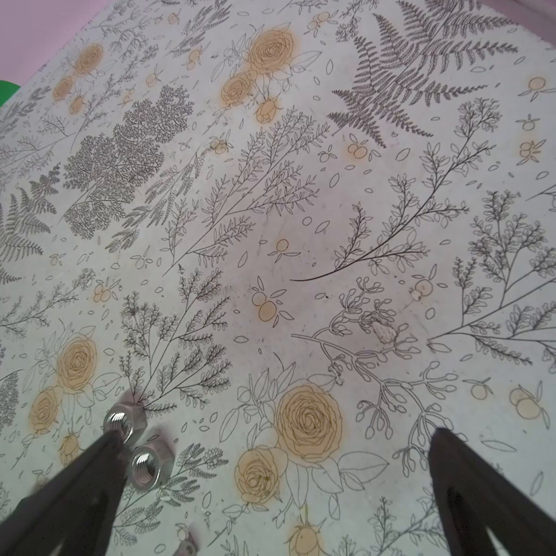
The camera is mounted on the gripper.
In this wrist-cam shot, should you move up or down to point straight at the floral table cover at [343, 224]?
up
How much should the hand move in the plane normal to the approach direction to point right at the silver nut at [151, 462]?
3.2 inches to the left; 4.1 inches down
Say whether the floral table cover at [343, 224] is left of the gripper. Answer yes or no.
no
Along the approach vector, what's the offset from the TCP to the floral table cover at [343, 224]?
approx. 5.2 inches
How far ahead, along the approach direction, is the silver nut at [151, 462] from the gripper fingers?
approx. 2.6 inches
